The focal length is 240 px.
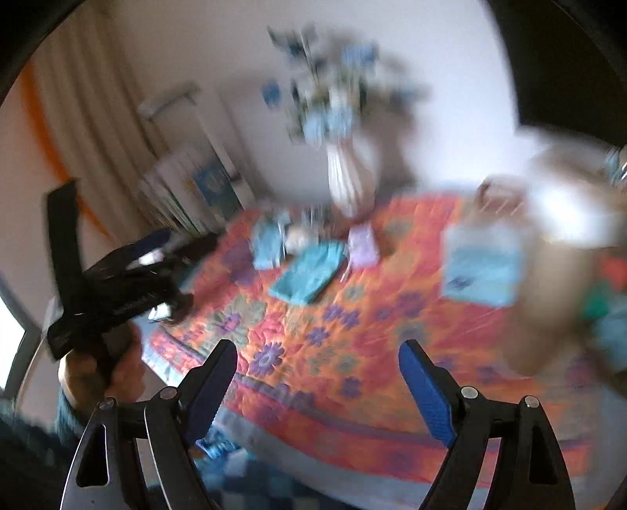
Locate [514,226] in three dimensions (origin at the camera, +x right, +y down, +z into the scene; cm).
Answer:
(26.9, -6.7, 24.3)

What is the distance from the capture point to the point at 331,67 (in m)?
0.38

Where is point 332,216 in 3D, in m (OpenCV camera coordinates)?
(0.029, -0.112, 0.447)

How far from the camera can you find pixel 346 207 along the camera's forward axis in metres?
0.50

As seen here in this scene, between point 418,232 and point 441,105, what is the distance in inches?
11.41

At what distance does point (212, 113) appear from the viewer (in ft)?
1.79

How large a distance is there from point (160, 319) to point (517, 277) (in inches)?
25.88

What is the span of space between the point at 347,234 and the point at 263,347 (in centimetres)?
26.9

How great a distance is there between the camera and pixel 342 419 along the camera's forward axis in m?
0.23

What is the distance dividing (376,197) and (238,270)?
361 millimetres

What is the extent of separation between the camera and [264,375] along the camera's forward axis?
0.30 m

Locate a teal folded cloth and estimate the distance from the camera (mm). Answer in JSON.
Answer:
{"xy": [308, 277], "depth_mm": 410}

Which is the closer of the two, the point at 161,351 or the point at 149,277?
the point at 149,277

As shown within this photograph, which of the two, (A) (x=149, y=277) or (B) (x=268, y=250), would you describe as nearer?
(A) (x=149, y=277)

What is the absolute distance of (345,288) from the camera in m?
0.37

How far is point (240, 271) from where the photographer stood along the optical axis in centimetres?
51.2

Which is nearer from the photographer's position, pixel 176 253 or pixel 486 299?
pixel 176 253

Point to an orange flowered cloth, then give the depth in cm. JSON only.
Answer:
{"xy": [353, 326], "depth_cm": 31.3}

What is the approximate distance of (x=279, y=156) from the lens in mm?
631
